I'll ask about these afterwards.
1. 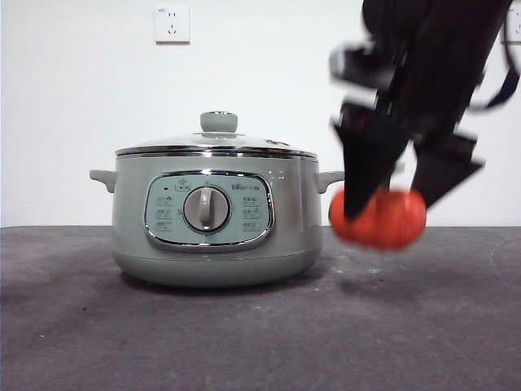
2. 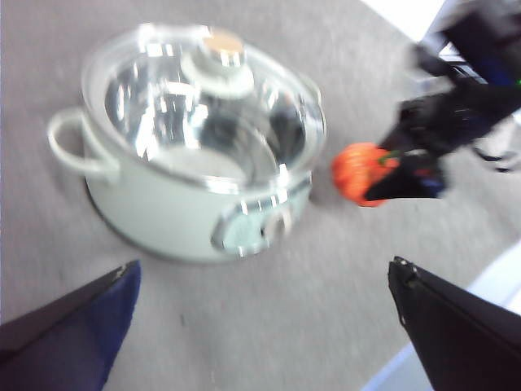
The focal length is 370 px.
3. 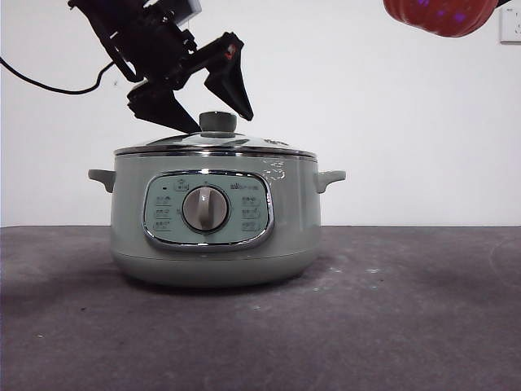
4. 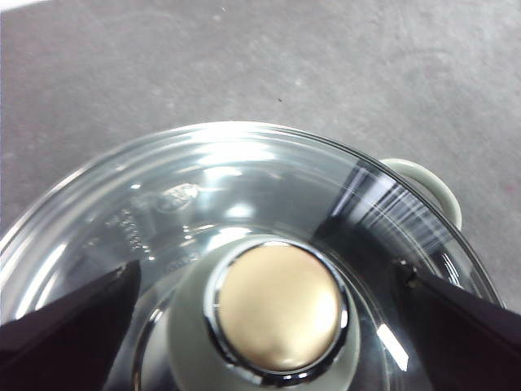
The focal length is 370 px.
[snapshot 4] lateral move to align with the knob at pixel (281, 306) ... right: 0.2 inches
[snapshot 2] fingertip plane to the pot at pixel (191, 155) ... 14.8 inches
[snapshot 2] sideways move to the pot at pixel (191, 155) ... left: 4.0 inches
